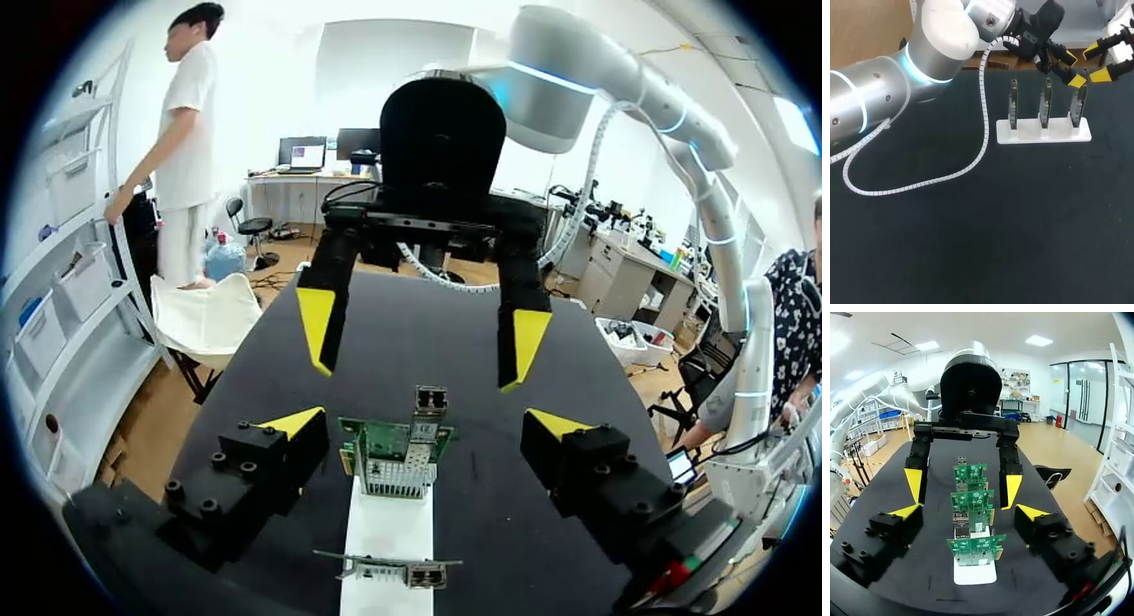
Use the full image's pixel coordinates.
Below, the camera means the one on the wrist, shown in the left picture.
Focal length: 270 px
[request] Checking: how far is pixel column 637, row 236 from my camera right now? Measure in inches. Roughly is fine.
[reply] 83 in
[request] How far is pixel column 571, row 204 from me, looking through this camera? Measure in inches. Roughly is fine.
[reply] 77 in
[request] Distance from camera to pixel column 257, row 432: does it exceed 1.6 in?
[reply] Yes
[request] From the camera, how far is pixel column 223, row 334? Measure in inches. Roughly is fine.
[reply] 36 in
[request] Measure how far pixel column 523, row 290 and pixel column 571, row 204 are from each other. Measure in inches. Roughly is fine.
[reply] 94 in
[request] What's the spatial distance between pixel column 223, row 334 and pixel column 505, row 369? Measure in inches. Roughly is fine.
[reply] 46 in
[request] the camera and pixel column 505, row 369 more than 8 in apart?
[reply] No
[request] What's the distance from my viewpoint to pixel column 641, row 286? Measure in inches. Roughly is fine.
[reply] 59 in
